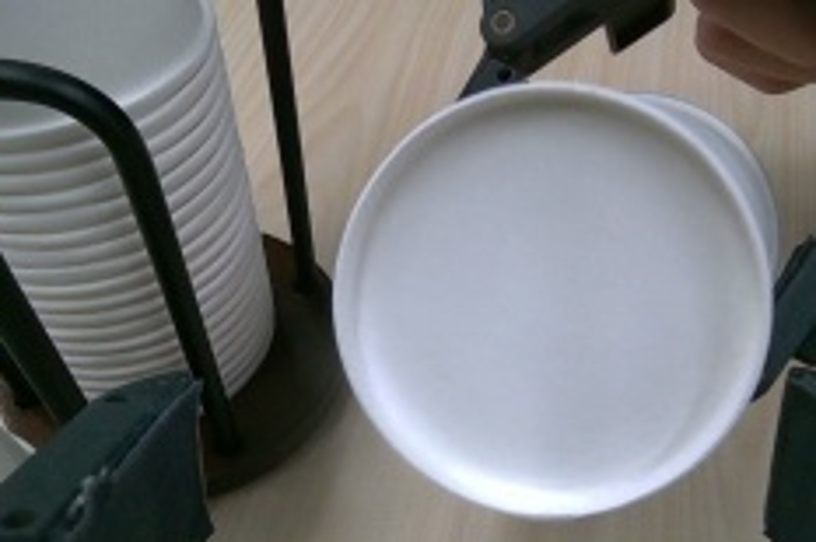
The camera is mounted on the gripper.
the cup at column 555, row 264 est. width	0.057 meters
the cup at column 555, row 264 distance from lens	0.102 meters
